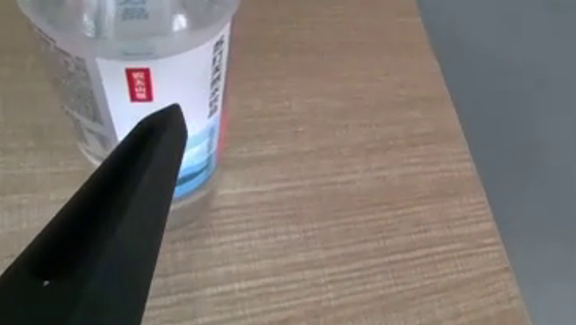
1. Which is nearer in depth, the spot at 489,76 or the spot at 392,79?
The spot at 392,79.
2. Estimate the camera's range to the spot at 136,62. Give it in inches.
About 5.9 inches.
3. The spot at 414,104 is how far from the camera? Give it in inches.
About 12.9 inches.
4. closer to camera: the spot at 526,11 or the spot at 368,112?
The spot at 368,112.
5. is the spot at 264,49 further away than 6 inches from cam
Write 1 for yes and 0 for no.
1
